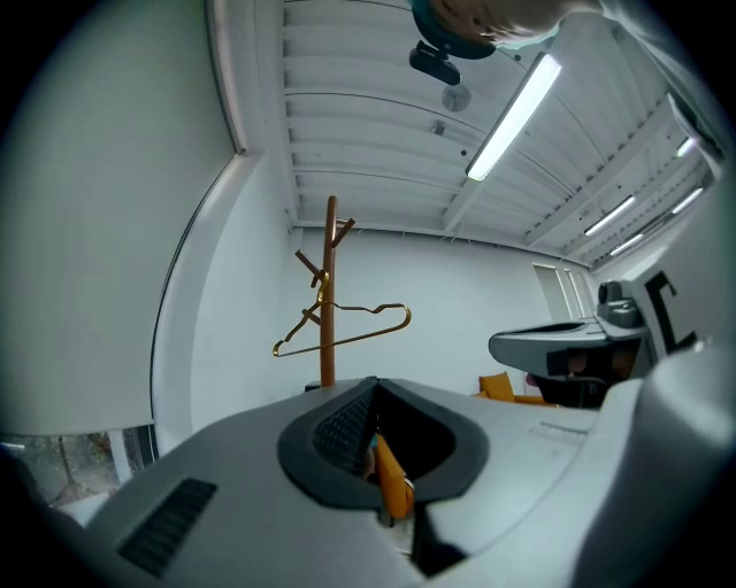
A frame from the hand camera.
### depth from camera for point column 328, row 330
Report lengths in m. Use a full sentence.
From where the picture was taken, point column 328, row 330 is about 0.394 meters away.

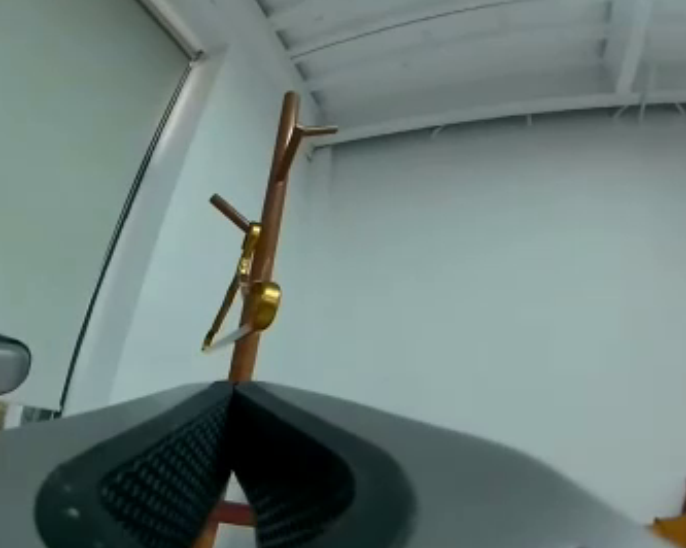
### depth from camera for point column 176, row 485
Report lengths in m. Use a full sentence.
From where the picture was taken, point column 176, row 485 is about 0.068 meters away.

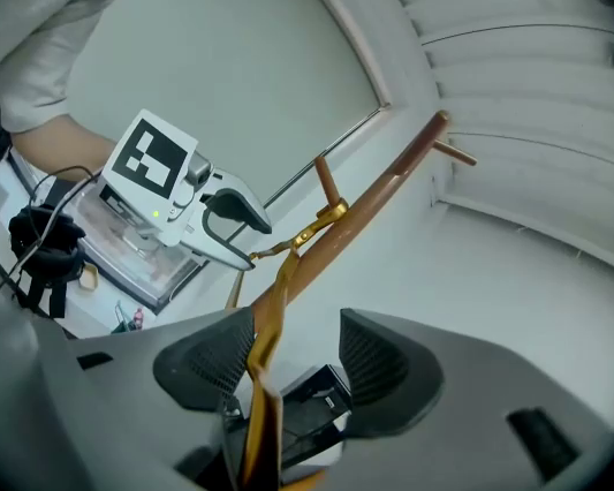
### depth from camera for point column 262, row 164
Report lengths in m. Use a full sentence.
From where the picture was taken, point column 262, row 164 is about 0.842 meters away.

